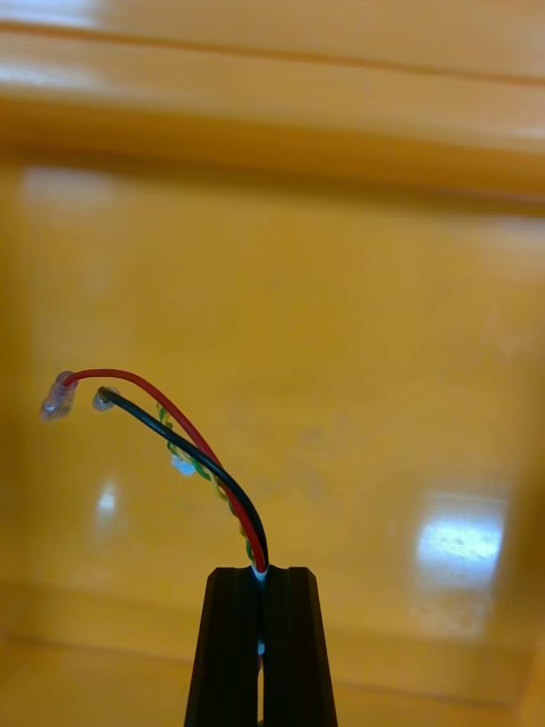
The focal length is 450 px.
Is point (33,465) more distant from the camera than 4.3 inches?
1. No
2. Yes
2
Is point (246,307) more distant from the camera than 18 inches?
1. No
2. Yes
1
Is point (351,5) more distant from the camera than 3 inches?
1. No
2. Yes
2
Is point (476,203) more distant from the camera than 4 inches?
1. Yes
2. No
1
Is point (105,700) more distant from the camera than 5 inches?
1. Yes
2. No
1
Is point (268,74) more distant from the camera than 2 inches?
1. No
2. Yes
2
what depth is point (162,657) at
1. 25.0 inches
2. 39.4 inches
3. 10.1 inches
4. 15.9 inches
3
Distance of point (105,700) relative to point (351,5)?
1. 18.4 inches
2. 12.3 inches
2
